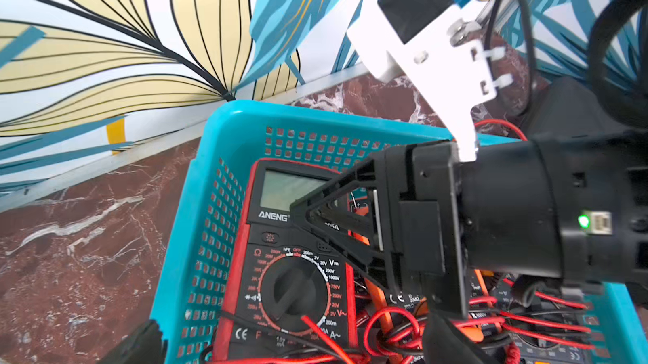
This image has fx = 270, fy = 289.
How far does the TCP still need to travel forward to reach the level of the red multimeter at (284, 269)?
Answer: 0.073m
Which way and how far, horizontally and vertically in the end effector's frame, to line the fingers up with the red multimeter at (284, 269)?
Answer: left by 0.007m / down by 0.046m
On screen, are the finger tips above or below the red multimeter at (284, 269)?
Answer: below
